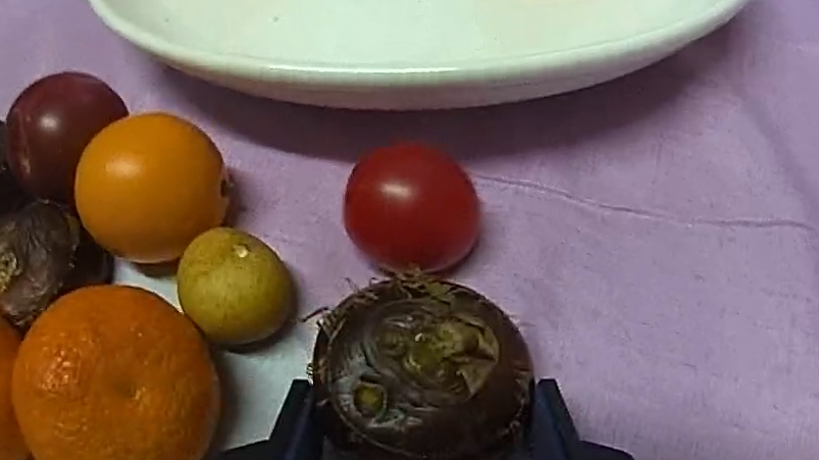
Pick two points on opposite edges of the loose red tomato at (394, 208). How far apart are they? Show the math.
Real span ≈ 3.1 cm
Edge pixels: (342, 208), (481, 208)
Span in pixels = 481 - 342 = 139 px
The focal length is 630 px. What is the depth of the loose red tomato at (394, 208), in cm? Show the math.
Depth = focal length * real span / span in pixels = 630 * 3.1 / 139 = 14.1 cm
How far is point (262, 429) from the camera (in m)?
0.130
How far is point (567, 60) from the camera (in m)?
0.133
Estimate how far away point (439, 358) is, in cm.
11.2
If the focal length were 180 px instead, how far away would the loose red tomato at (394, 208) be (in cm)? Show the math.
Depth = focal length * real span / span in pixels = 180 * 3.1 / 139 = 4.0 cm
